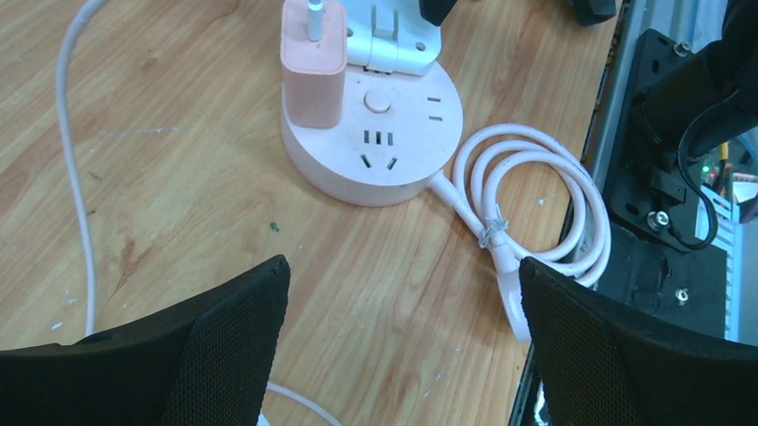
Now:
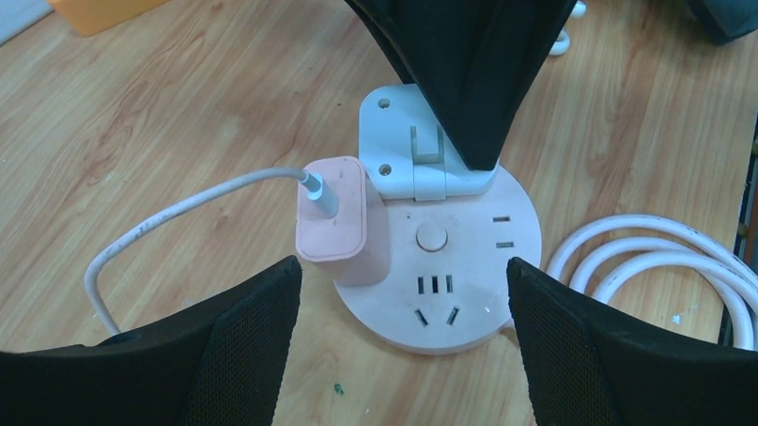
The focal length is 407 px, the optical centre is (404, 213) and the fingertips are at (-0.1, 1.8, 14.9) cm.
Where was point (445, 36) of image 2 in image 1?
out of view
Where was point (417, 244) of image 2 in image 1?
[364, 105]
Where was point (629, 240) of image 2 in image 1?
[517, 141]
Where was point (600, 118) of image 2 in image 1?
[503, 55]
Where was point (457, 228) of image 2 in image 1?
[399, 98]
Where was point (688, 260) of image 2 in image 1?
[552, 160]
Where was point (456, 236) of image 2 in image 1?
[397, 104]
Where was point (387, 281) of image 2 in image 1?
[337, 129]
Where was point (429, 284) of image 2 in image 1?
[374, 137]
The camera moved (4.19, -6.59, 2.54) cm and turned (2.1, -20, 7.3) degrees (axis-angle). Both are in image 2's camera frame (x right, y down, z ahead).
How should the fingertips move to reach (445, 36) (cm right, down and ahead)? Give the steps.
Same point in image 1: out of view, so can't triangulate
Depth ≈ 13.7 cm
Right of the camera = (x − centre x) × depth ÷ focal length = (445 − 404) × 13.7 ÷ 407 = 1.4 cm
Down from the camera = (y − centre y) × depth ÷ focal length = (36 − 213) × 13.7 ÷ 407 = -6.0 cm
Offset = (right, down, depth) − fingertips = (1.4, -6.0, 13.7) − (-0.1, 1.8, 14.9) = (1.5, -7.8, -1.2) cm
Between the fingers? no
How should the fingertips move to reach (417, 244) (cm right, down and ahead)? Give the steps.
Same point in image 1: (364, 105)
Lens distortion: small
With the camera's turn undone = (364, 105) rotated by (-2.1, 20, -7.3) degrees = (495, 116)
Shift in y = 116 − 244 = -128 px
Pixels from centre = 116 − 213 = -97 px
Depth = (focal length × move down − pixels from centre × move ahead) ÷ shift = (407 × (-6.59) − (-97) × 2.54) ÷ (-128) = (-2682.13 − (-246.38)) ÷ (-128) = -2435.75 ÷ (-128) = 19.0 cm
Right of the camera = (x − centre x) × depth ÷ focal length = (417 − 404) × 19.0 ÷ 407 = 0.6 cm
Down from the camera = (y − centre y) × depth ÷ focal length = (244 − 213) × 19.0 ÷ 407 = 1.4 cm
Offset = (right, down, depth) − fingertips = (0.6, 1.4, 19.0) − (-0.1, 1.8, 14.9) = (0.7, -0.4, 4.1) cm
Between the fingers? no
